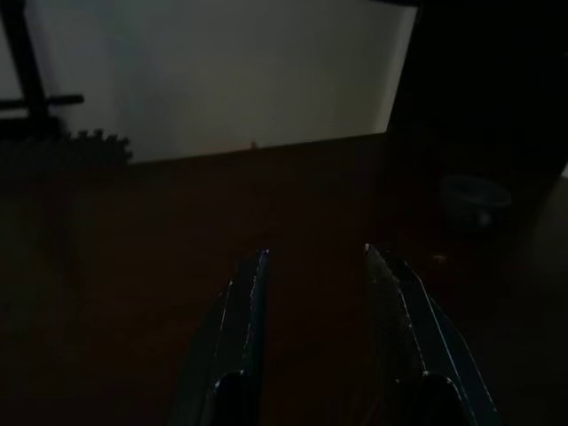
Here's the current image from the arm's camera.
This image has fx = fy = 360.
The point at (464,216) is further than the point at (252,310) by how much (m)? A rough figure will do. Format: JSON
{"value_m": 0.42}
Would you say the point at (64,151) or the mug @ (477,200) is farther from the camera? Format: JSON
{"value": "point at (64,151)"}
If you stretched a string from the mug @ (477,200) straight to the point at (237,283), how long would it be (m)? A rough figure will do. Format: JSON
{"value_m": 0.50}
